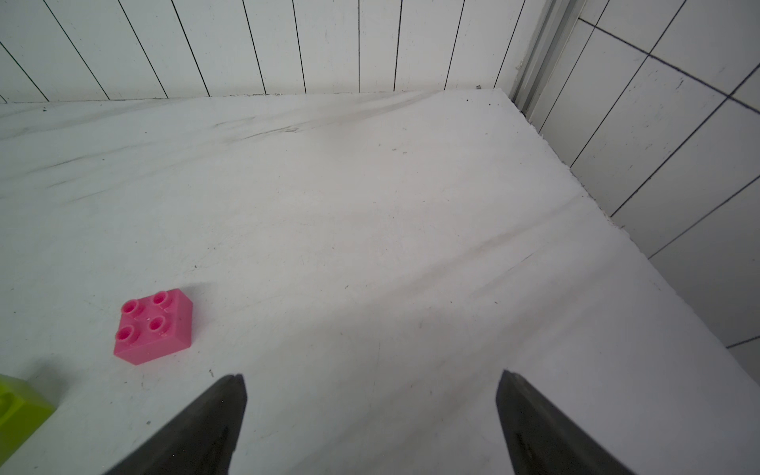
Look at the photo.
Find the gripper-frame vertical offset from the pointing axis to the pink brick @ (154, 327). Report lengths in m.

0.028 down

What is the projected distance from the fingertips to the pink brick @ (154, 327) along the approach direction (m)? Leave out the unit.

0.056

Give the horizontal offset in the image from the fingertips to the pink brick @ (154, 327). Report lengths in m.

0.130 left

